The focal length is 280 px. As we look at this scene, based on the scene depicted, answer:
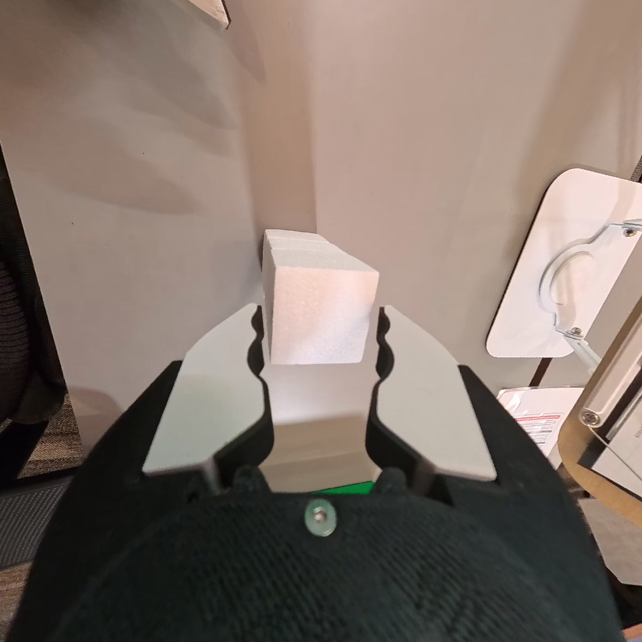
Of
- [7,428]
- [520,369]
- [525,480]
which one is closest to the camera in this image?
[525,480]

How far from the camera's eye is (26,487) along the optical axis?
0.241 m

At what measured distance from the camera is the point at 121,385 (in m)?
0.278

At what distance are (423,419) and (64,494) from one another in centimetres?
8.1

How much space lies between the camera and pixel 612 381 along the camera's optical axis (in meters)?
0.223

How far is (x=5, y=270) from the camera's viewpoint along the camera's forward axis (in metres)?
0.242

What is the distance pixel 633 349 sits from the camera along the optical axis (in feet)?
0.694

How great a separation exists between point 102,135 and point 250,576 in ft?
0.905

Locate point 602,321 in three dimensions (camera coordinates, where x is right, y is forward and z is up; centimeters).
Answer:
(40.7, 40.3, -0.1)

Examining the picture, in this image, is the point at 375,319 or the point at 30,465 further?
the point at 30,465

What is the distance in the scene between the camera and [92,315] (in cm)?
24.7

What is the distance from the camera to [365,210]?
0.266m

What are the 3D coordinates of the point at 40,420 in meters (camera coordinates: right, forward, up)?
(-0.313, 0.313, -0.111)

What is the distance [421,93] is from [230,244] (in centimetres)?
20.7

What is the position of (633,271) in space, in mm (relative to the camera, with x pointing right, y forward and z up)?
(422, 376, 66)

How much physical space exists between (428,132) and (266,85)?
0.142 m

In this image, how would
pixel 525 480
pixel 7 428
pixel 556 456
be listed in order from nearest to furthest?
pixel 525 480 < pixel 7 428 < pixel 556 456

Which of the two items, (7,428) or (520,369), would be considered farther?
(520,369)

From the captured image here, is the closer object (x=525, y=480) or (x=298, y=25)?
(x=525, y=480)

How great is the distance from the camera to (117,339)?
260mm

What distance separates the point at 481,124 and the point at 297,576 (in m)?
0.343

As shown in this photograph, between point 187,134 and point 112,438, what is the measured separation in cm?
22.9

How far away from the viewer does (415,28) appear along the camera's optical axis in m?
0.219
